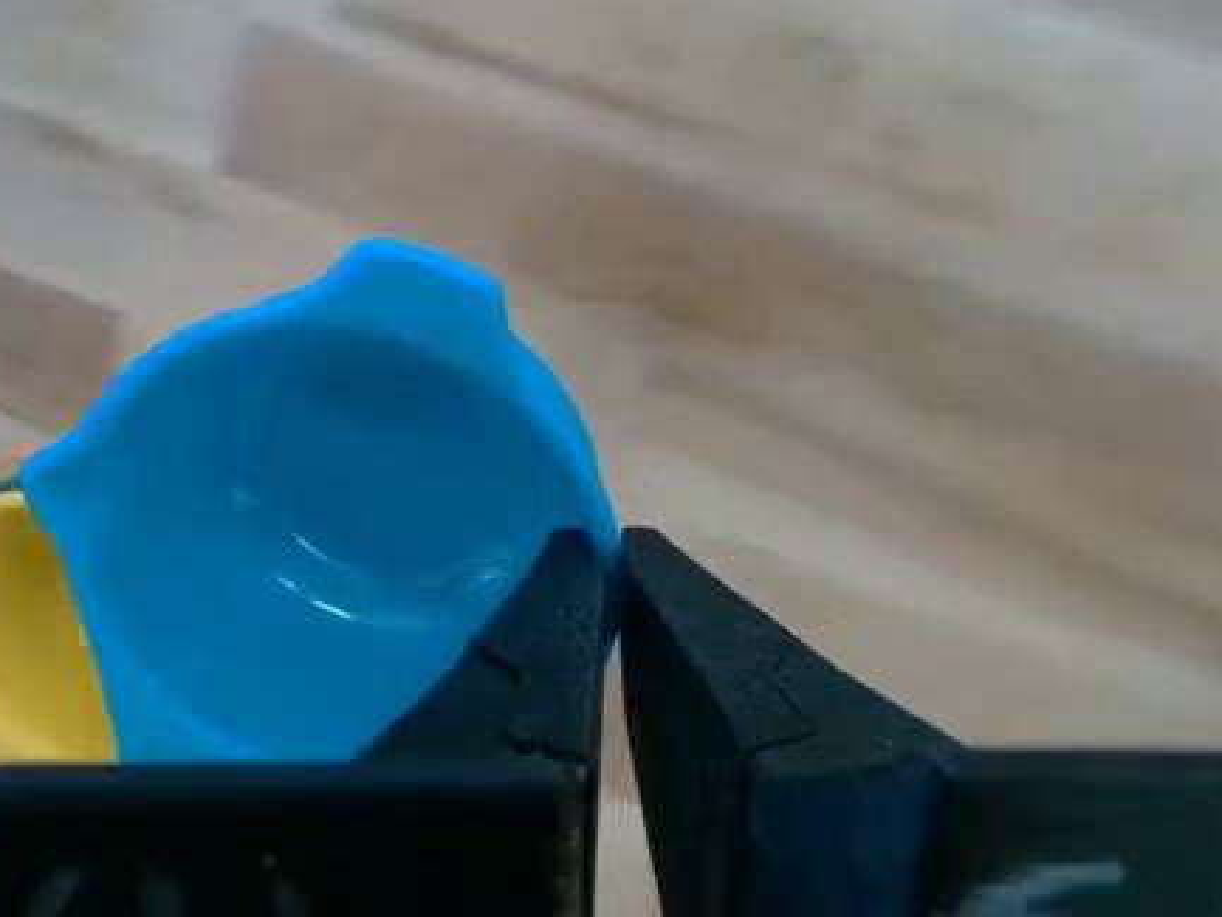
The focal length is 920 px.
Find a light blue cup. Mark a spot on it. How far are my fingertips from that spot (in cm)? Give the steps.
Where the fingertips would meet: pixel (617, 572), depth ~ 10.9 cm
Light blue cup: pixel (311, 483), depth ~ 13.3 cm
Forward = object depth - fingertip depth = 13.3 - 10.9 = 2.4 cm
Right of the fingertips ~ -4.2 cm
Down from the fingertips ~ -0.9 cm
Distance = sqrt(forward**2 + right**2 + down**2) = sqrt(2.4**2 + (-4.2)**2 + (-0.9)**2) = 4.9 cm
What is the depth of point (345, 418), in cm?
12.9
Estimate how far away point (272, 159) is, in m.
0.228
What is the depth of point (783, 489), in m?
0.226
